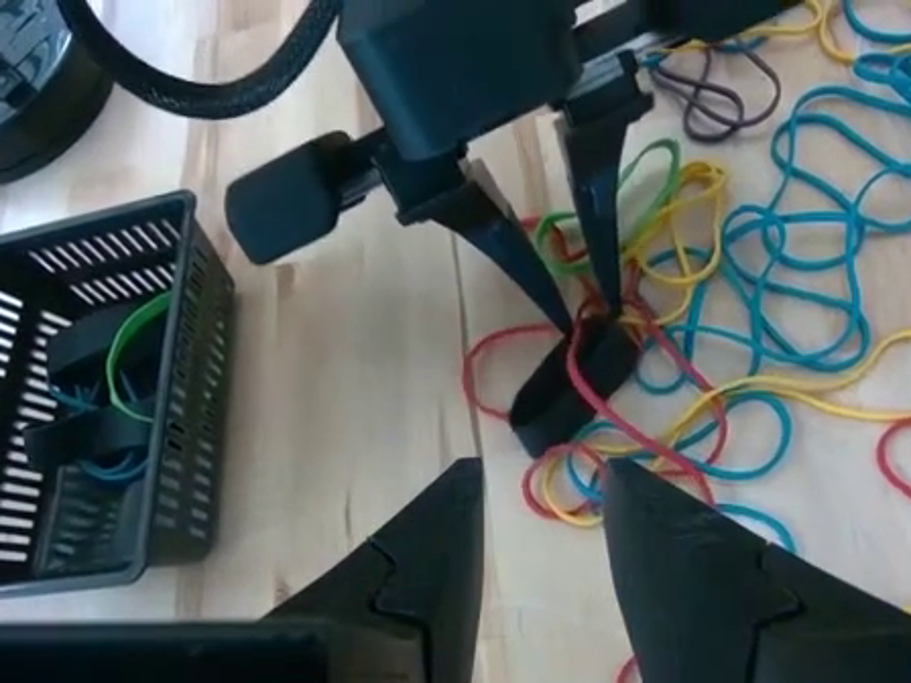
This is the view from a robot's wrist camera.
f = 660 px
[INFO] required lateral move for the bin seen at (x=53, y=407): Left.
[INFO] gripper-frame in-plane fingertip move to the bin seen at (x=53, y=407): 21 cm left; 6 cm down.
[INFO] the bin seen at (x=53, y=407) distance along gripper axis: 18 cm.
